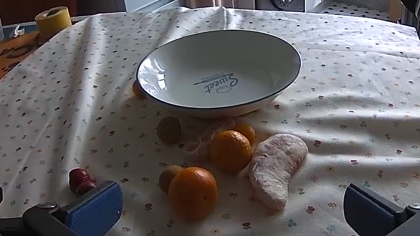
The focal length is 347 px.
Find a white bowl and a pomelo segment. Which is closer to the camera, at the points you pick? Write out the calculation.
White bowl: pixel (219, 71), depth ≈ 48.6 cm
Pomelo segment: pixel (275, 169), depth ≈ 31.2 cm
Comparison: 31.2 < 48.6
Closer: pomelo segment
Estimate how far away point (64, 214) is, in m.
0.088
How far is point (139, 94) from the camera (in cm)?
45.4
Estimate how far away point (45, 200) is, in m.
0.309
